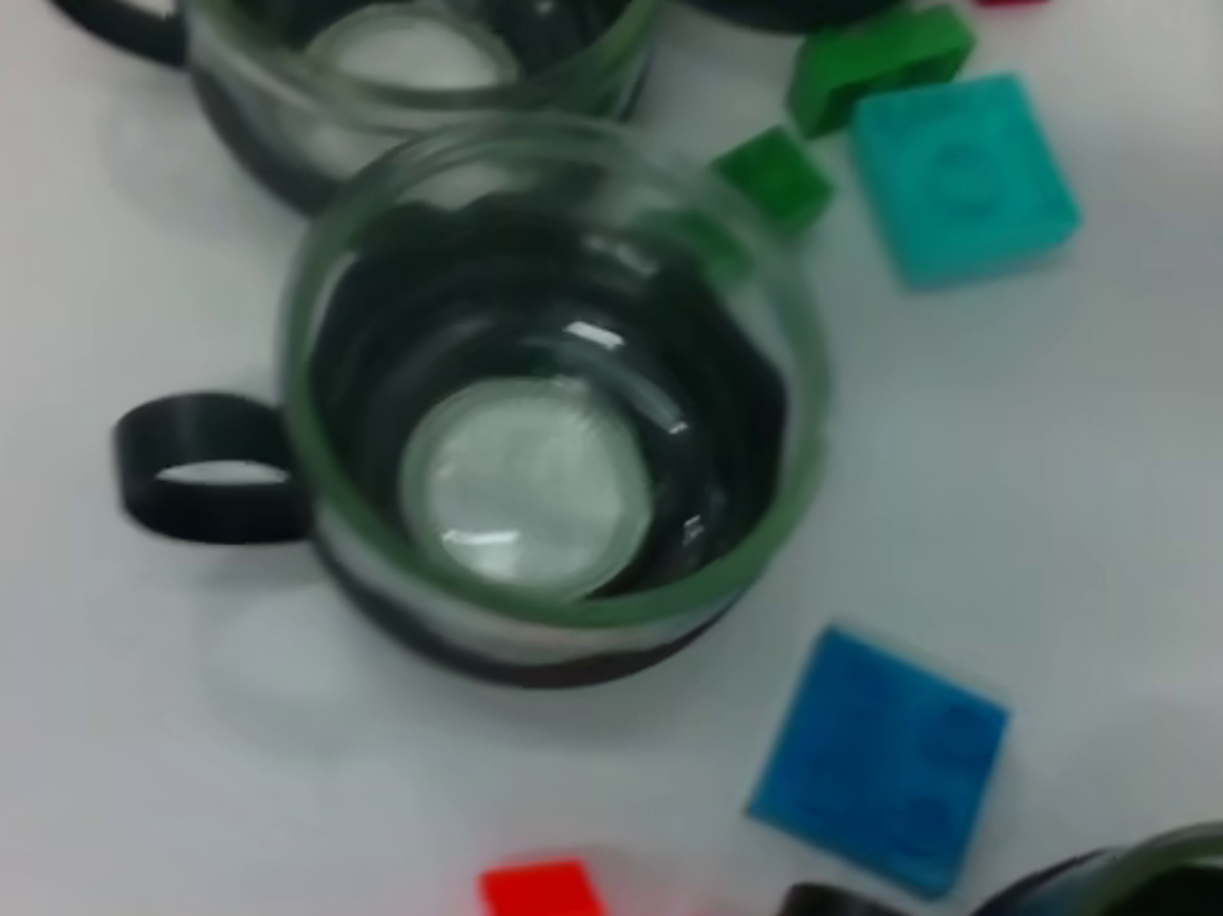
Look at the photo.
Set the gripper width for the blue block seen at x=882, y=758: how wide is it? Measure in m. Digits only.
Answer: 0.032
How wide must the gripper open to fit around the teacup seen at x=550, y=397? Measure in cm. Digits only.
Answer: 7.4
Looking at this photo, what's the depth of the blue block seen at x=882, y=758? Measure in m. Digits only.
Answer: 0.229
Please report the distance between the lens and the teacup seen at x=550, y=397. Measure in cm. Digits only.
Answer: 24.6
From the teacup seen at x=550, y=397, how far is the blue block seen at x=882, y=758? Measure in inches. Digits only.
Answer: 3.1
